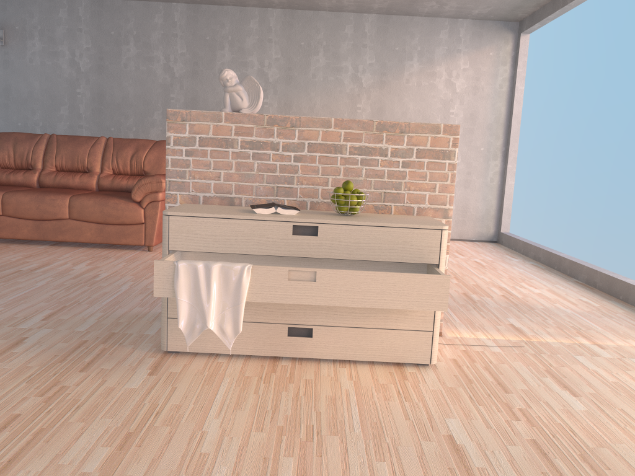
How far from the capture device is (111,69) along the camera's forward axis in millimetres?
6139

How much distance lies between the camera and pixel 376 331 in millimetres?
2317

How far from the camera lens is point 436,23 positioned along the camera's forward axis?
19.9 feet

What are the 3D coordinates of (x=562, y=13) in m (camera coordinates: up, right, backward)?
(2.11, 2.30, -5.16)

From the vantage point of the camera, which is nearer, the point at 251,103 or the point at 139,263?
the point at 251,103

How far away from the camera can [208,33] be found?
20.0 ft

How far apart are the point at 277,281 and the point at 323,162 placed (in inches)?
32.3

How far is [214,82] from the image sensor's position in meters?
6.16

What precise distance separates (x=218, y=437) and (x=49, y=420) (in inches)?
21.3

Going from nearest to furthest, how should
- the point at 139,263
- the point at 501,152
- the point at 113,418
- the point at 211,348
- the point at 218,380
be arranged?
the point at 113,418 < the point at 218,380 < the point at 211,348 < the point at 139,263 < the point at 501,152

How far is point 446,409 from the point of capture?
6.42 feet

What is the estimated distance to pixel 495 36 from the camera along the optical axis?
6.10m

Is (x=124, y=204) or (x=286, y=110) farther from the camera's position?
(x=286, y=110)

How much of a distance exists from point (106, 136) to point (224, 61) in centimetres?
159

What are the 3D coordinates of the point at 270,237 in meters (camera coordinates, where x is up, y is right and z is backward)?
(0.00, -0.19, -2.26)

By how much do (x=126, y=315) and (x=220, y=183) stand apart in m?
0.86

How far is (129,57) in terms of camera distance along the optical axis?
6.12m

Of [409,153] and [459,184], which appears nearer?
[409,153]

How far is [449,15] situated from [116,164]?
3.83 metres

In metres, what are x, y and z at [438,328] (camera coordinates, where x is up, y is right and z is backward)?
(-0.38, 0.51, -2.33)

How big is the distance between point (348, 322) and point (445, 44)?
4.73 metres

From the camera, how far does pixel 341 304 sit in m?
2.08

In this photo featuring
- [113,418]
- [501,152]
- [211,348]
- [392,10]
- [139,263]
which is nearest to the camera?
[113,418]
